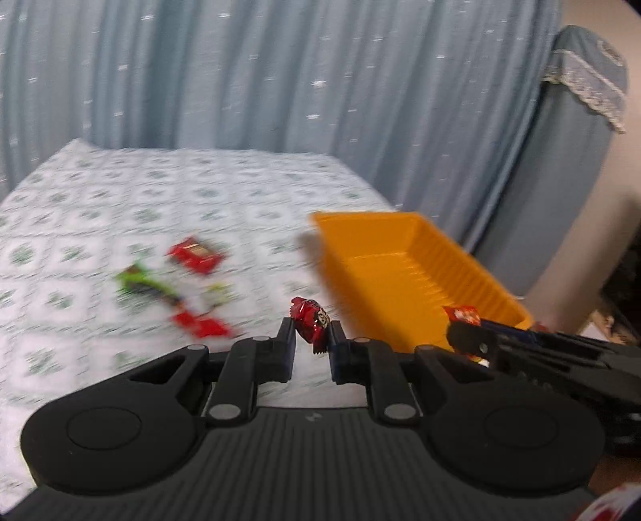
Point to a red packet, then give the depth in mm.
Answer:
(195, 255), 344 mm

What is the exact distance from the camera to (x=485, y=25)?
77.0 centimetres

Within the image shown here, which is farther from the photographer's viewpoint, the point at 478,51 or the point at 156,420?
the point at 478,51

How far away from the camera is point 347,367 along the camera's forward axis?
0.100 meters

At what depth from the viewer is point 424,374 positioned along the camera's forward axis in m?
0.081

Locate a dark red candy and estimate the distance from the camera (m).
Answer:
(310,322), 0.148 m

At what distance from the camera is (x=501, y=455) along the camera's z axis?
40mm

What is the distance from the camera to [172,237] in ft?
1.295

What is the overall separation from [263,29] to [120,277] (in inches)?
27.00

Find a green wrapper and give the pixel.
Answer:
[140,281]

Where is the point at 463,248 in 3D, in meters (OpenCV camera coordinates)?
(0.758, -0.028, 1.374)

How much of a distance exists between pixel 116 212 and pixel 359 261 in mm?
398

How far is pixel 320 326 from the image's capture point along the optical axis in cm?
14.6

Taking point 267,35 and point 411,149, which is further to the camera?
point 411,149

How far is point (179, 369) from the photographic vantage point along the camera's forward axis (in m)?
0.077

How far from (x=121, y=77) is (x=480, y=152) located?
4.464ft

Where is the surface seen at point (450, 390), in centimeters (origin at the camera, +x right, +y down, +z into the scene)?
(3.5, 3.5, 6.5)

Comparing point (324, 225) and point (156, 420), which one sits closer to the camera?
point (156, 420)

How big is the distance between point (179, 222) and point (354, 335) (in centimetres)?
30.3

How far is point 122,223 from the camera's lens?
388mm
